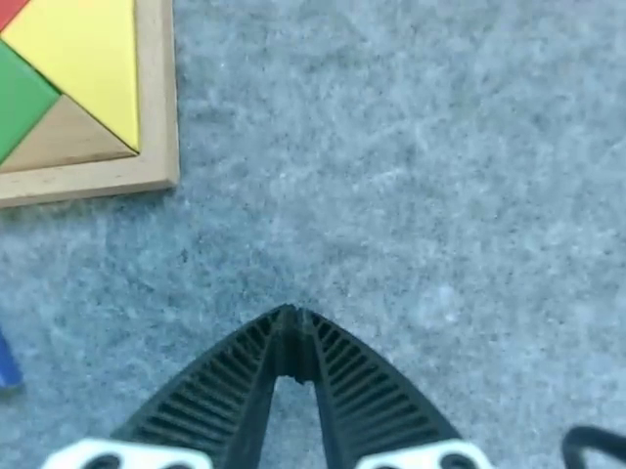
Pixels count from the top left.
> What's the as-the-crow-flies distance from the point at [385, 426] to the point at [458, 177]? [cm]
8.4 cm.
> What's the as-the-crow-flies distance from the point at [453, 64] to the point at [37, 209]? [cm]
14.8 cm.
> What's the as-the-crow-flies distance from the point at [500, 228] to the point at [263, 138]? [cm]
8.1 cm.
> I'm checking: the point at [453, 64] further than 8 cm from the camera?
Yes.
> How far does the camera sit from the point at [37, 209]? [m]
0.152 m.
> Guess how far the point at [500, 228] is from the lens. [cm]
13.5 cm.
